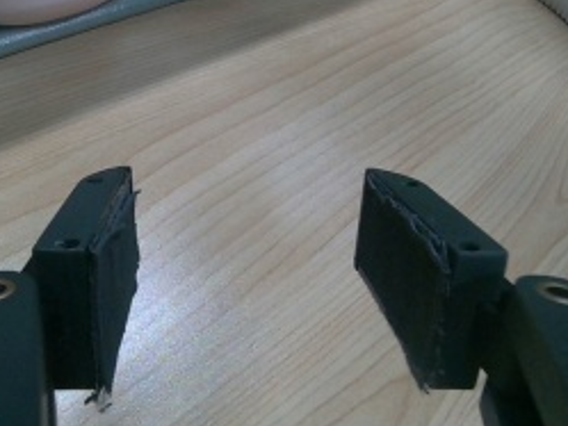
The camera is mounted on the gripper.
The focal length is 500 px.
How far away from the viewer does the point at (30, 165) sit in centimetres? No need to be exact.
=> 17 centimetres
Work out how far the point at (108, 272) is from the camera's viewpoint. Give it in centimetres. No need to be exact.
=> 8 centimetres
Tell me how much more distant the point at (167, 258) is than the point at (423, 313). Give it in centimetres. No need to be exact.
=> 8 centimetres
